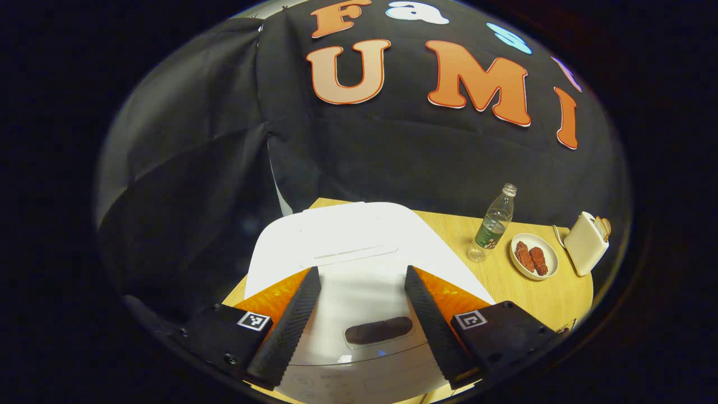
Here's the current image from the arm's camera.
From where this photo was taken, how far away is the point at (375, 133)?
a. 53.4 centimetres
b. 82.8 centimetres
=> a.
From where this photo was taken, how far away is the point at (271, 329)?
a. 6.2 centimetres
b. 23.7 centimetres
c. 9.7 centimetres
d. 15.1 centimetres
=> a.
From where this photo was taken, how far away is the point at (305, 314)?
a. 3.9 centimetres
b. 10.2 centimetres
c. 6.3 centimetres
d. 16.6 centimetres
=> b.
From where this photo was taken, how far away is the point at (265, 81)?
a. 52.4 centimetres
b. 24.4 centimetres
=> a.
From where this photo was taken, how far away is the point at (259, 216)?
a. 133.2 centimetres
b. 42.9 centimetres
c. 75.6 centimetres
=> c.
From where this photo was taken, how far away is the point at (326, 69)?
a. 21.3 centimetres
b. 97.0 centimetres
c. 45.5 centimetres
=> c.
